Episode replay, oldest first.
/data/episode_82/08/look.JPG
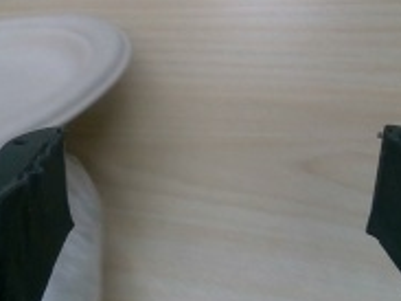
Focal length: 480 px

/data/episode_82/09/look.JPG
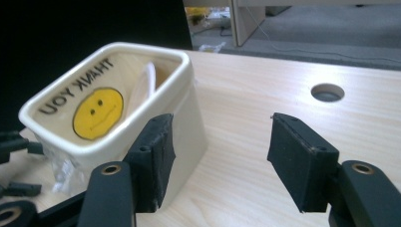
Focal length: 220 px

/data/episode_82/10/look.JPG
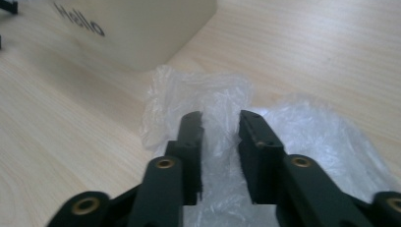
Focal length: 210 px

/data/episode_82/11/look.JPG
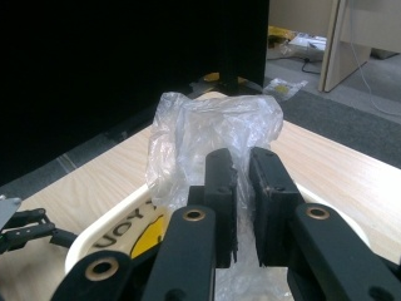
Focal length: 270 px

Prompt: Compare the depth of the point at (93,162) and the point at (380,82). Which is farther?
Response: point at (380,82)

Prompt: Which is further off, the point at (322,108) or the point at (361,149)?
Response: point at (322,108)

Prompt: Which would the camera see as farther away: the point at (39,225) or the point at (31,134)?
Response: point at (31,134)

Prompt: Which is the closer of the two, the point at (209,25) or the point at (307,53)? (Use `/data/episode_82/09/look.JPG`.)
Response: point at (307,53)

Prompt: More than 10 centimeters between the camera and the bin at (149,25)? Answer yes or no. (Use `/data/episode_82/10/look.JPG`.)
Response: yes

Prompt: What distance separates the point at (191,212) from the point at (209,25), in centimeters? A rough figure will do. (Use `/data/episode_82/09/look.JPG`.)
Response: 225

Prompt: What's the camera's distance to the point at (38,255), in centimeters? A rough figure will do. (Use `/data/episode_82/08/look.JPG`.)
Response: 8

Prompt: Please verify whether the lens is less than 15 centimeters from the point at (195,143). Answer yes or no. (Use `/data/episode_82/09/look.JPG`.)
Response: no

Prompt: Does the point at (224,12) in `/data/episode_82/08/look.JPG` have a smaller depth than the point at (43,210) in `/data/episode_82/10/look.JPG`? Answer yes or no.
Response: no

